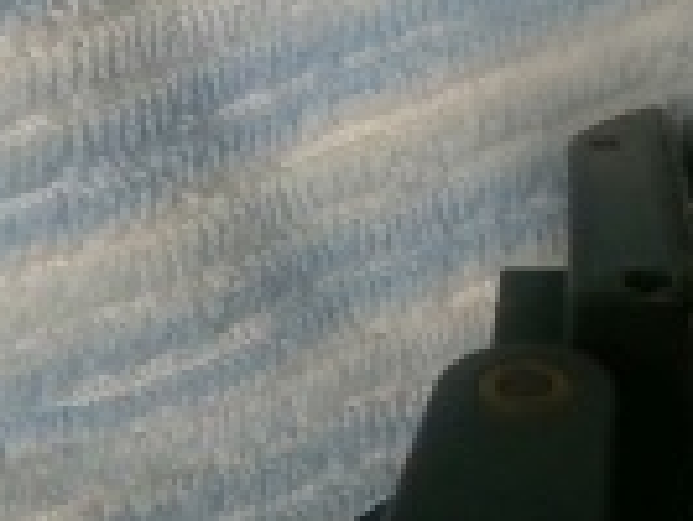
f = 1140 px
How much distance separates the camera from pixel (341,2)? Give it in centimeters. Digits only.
11.4
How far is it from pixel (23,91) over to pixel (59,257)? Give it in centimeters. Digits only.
1.8
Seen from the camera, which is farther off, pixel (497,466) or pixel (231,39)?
pixel (231,39)
